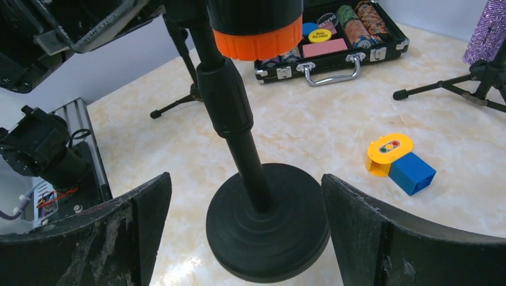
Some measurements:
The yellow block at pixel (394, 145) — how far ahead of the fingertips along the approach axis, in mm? 142 millimetres
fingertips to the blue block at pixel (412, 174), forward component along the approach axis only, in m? 0.094 metres
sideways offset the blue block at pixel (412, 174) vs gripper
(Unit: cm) Right 19.9 centimetres
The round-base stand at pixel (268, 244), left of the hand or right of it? Right
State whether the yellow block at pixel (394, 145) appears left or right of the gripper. Right
